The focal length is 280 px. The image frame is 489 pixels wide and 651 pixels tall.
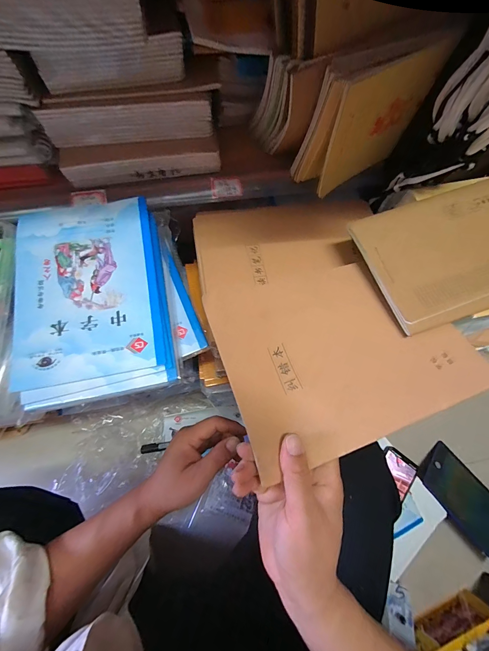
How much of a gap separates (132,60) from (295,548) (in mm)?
447

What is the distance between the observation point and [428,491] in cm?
58.3

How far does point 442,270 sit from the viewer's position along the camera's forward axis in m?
0.30

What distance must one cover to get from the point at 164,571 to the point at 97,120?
75.5 cm

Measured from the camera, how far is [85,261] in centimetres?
29.7

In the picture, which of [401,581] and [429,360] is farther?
[401,581]

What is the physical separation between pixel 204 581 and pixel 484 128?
82.2 centimetres

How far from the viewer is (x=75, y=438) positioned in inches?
24.43

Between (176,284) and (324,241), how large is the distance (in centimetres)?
20.8

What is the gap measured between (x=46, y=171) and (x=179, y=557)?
707mm

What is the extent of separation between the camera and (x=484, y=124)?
26.8 cm

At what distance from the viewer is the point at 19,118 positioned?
28.1 cm

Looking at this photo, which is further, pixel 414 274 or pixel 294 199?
pixel 294 199

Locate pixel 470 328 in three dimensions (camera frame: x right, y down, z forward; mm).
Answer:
(258, 4, 320)

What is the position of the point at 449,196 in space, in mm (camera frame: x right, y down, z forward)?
(249, -157, 340)

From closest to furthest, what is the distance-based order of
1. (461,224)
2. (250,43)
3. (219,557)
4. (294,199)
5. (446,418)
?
(250,43) < (461,224) < (294,199) < (219,557) < (446,418)

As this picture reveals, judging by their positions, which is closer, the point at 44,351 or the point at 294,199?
the point at 44,351

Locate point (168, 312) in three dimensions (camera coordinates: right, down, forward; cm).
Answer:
(-8.2, -1.4, 29.9)

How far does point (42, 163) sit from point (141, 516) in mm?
409

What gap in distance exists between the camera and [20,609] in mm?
238

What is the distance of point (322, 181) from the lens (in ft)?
1.12

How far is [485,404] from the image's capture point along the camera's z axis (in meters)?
0.70

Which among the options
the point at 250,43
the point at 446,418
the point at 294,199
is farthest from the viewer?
the point at 446,418
